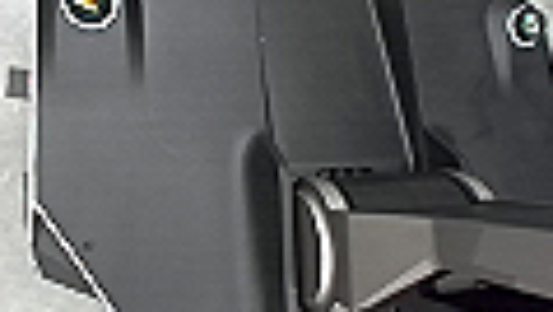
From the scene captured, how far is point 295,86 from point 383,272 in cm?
26.0

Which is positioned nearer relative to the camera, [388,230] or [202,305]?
[388,230]

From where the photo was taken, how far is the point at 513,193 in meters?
0.546

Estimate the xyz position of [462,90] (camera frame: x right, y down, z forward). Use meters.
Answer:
(0.231, -0.082, 0.549)

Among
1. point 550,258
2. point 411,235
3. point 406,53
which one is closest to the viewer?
point 550,258

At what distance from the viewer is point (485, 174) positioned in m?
0.535

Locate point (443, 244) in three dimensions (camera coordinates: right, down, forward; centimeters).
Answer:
(10.5, 5.6, 27.7)

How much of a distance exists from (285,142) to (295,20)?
16.5 cm

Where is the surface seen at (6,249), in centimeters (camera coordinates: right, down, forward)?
(-41.9, 14.5, 62.4)

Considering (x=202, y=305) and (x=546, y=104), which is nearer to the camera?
(x=202, y=305)

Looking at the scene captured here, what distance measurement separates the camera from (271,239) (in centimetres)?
40.2

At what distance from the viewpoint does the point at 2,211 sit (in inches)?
24.51

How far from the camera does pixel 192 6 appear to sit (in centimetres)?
44.3

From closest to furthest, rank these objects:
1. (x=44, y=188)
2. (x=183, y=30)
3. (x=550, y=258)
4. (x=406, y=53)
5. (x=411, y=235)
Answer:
(x=550, y=258)
(x=411, y=235)
(x=44, y=188)
(x=183, y=30)
(x=406, y=53)

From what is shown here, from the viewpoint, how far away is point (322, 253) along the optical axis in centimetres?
35.9

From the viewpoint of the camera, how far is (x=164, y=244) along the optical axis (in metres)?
0.386

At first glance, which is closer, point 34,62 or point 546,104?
point 34,62

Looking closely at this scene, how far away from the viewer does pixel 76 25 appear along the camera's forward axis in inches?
15.43

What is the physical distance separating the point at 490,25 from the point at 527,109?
12.0 centimetres

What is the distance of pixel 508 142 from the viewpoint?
1.831 ft

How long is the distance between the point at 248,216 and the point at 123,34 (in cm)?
22.0

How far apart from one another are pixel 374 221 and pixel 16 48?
616 millimetres

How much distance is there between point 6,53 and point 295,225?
0.552 meters
